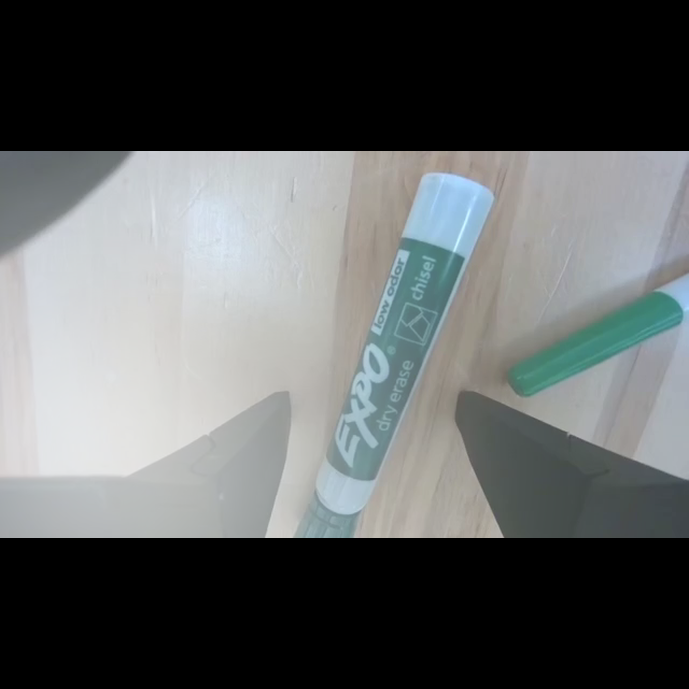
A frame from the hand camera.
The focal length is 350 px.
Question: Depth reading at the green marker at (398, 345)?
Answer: 8.4 cm.

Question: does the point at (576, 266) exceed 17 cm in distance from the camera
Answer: No.

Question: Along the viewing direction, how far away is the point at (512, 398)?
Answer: 10.7 cm.

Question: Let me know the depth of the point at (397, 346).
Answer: 8.4 cm.

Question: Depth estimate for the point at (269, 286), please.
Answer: 9.8 cm.

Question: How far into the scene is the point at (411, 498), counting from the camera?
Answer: 11.5 cm.

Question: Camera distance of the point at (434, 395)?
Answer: 10.7 cm.

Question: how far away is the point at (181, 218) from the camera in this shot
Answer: 9.4 cm.

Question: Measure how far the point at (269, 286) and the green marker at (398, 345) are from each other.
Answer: 4.1 cm.

